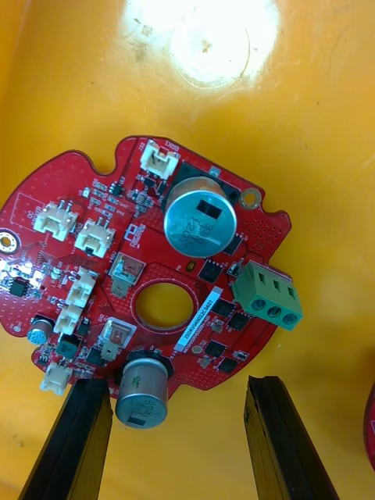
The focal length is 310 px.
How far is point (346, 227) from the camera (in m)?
0.088
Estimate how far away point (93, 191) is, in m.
0.081
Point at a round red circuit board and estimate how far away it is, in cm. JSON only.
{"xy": [149, 266], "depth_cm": 9.1}
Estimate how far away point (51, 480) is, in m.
0.068
